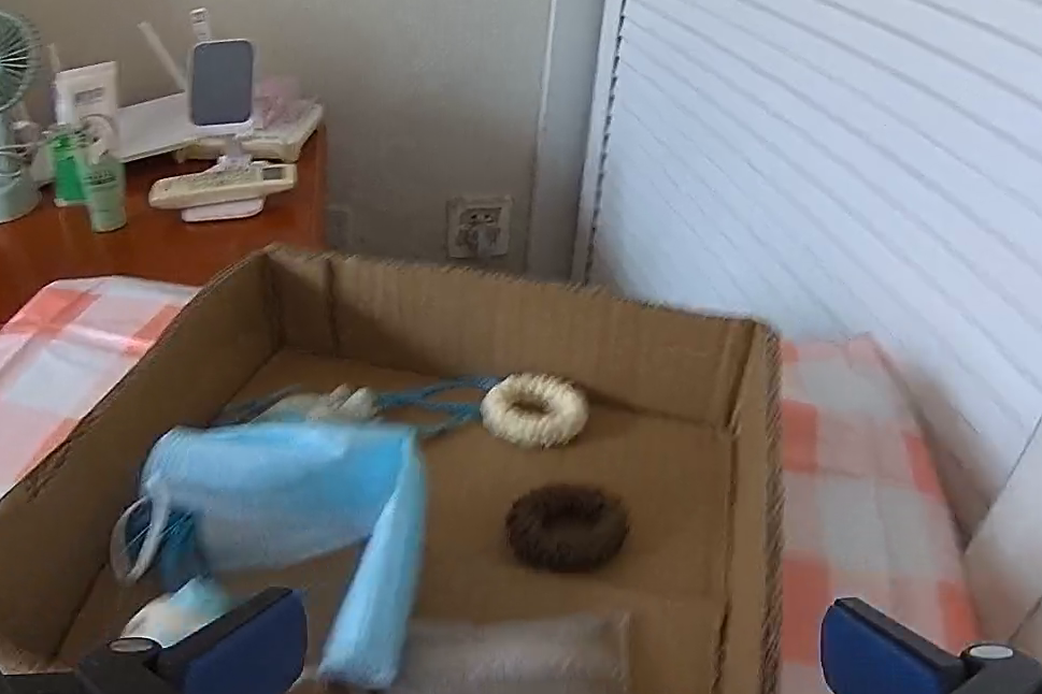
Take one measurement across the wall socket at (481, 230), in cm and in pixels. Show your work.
Physical size ≈ 9.0 cm
Edges: (446, 230), (512, 230)
Size in pixels = 512 - 446 = 66 px
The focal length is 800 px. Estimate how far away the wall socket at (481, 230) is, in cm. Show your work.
Depth = focal length * physical size / size in pixels = 800 * 9.0 / 66 = 109.1 cm
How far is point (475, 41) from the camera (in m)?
0.90
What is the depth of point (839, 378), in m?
0.45
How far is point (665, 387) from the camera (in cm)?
38.4
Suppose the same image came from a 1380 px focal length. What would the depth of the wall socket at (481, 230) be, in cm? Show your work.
Depth = focal length * physical size / size in pixels = 1380 * 9.0 / 66 = 188.2 cm
